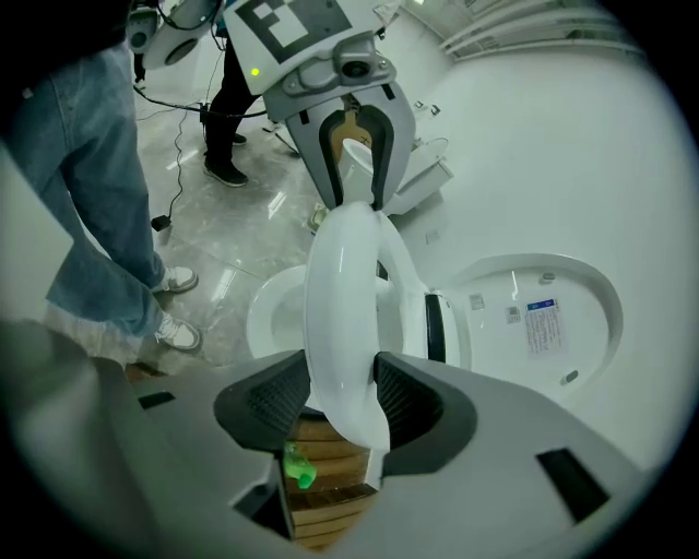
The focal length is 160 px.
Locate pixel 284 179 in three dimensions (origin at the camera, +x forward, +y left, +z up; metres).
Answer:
(0.983, 0.423, 0.630)

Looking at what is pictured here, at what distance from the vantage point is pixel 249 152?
887mm

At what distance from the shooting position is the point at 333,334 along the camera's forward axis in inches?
3.96

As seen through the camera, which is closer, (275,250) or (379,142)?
(379,142)

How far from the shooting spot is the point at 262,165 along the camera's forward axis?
91.7 centimetres

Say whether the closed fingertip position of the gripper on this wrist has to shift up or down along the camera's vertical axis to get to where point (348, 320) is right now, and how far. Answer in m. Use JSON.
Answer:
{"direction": "up", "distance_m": 0.023}

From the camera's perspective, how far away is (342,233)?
0.12 m

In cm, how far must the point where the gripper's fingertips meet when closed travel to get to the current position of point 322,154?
15.4

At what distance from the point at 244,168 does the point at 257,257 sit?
62.0cm

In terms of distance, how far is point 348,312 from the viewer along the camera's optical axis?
0.10 metres

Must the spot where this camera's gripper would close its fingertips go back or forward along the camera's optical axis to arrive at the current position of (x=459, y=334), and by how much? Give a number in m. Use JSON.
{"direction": "forward", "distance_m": 0.316}

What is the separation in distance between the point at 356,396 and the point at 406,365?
0.05m

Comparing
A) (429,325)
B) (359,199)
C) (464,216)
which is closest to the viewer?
(429,325)

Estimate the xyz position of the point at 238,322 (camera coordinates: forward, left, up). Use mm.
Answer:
(585, 441, -198)

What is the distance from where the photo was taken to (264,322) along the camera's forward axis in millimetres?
289

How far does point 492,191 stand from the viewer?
618mm

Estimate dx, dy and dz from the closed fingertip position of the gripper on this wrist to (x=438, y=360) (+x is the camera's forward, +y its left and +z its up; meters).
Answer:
(0.263, -0.242, -0.173)

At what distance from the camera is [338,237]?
4.66 inches

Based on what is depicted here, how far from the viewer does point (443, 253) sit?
0.76 meters

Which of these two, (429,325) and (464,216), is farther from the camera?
(464,216)

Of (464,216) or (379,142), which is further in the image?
(464,216)

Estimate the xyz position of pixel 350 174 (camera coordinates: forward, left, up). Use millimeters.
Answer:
(918, -14, 605)

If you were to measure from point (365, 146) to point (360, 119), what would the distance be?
1.17 meters

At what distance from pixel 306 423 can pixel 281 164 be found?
146.5 cm

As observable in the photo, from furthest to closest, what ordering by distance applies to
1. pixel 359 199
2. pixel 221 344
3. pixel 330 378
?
pixel 359 199 > pixel 221 344 > pixel 330 378

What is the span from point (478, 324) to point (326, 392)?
487 mm

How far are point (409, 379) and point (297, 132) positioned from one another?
186 millimetres
